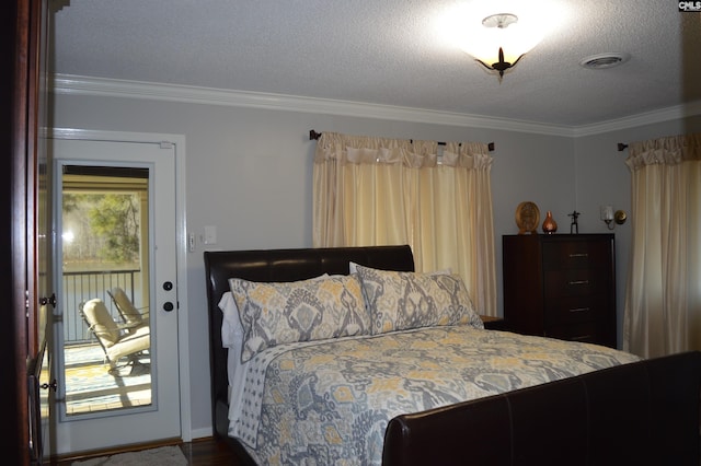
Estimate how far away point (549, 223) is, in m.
4.984
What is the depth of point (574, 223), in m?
5.480
